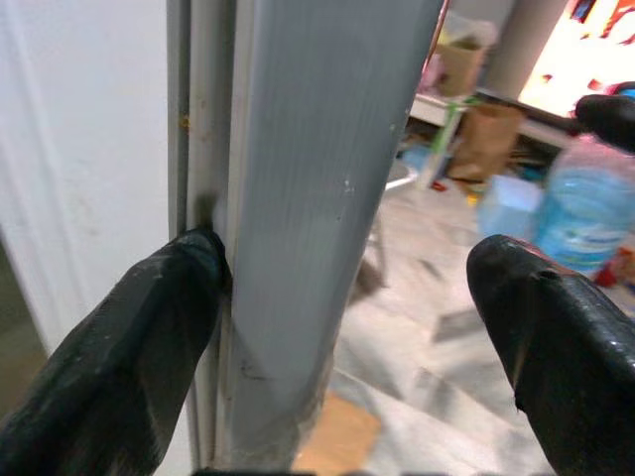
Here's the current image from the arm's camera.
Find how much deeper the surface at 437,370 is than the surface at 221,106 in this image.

Around 100.8 cm, I think.

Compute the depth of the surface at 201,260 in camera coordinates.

8.1 cm or so.

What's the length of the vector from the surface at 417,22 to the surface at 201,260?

Looks like 5.9 cm.

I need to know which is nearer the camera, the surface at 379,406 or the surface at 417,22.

Looks like the surface at 417,22.

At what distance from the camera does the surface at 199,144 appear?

8.1 cm, roughly.

